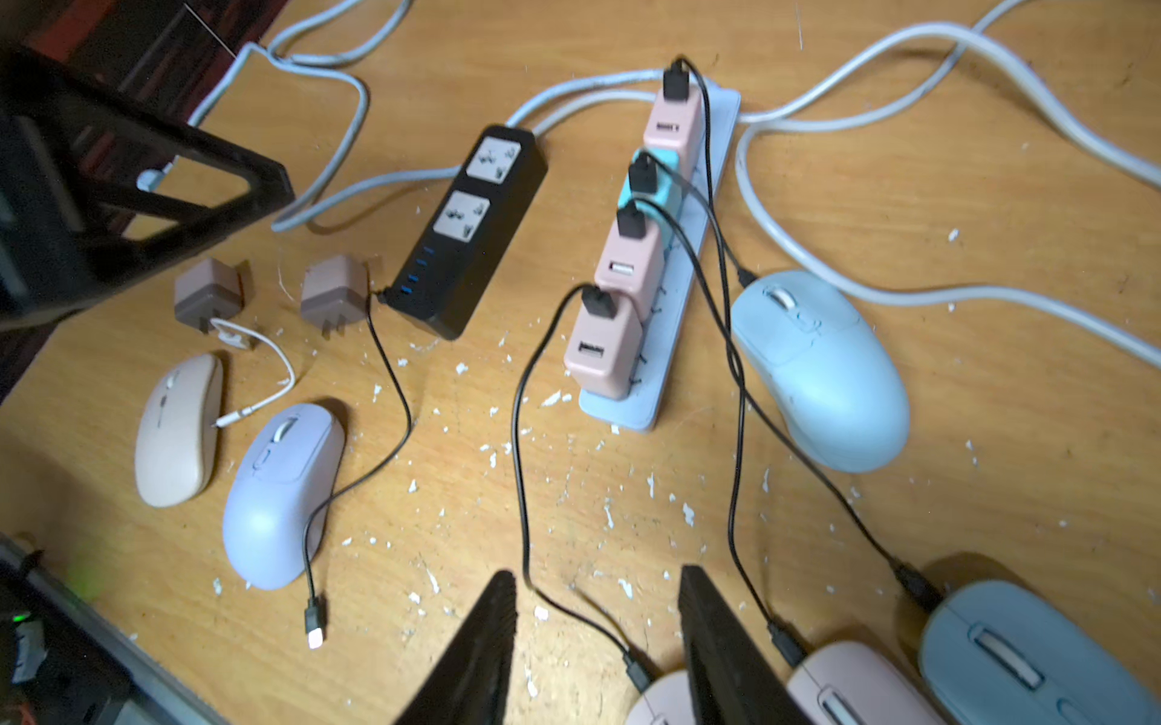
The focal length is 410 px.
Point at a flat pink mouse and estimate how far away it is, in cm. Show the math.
Position in the image: (178, 427)
Endpoints: (139, 425), (217, 434)
Apparent size = √((217 − 139)² + (434 − 425)²) = 79 px
Actual size ≈ 5.8 cm
Depth = focal length × actual size ÷ apparent size = 410 × 5.8 ÷ 79 = 30.1 cm
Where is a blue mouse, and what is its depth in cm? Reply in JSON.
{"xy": [1017, 660], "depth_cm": 15.7}
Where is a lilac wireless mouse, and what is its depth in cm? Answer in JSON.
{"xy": [283, 495], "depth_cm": 25.2}
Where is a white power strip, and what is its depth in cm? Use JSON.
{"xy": [627, 402], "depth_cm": 22.5}
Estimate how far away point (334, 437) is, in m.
0.28
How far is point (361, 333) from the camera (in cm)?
32.1
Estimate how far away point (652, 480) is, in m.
0.23
